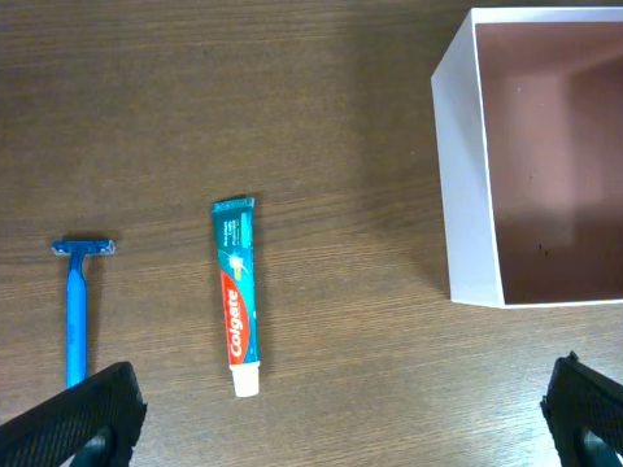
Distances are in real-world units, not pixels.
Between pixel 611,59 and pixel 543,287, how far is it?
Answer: ~195 mm
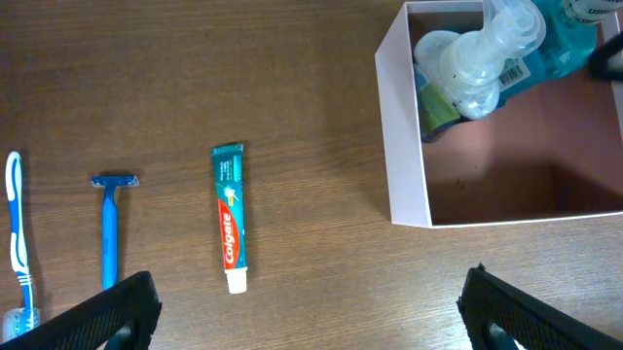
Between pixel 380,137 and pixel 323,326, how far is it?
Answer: ~205 mm
